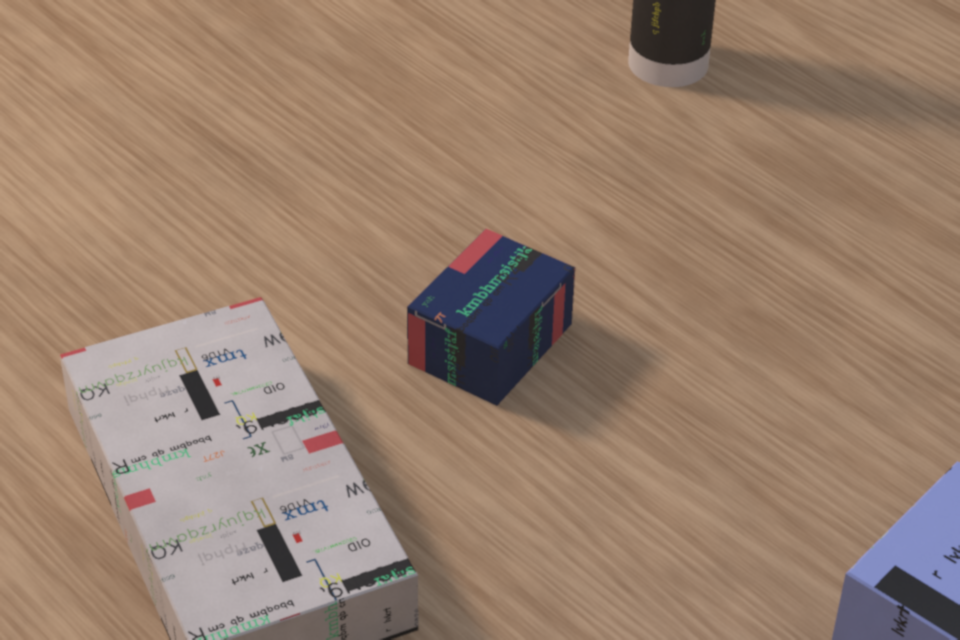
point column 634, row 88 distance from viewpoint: 1.138 metres.
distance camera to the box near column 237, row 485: 0.873 metres.
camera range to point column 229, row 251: 1.035 metres.
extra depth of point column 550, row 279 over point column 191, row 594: 0.137 metres.
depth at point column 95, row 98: 1.124 metres.
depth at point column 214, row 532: 0.854 metres.
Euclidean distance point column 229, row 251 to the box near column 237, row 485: 0.194 metres.
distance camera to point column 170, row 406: 0.905 metres.
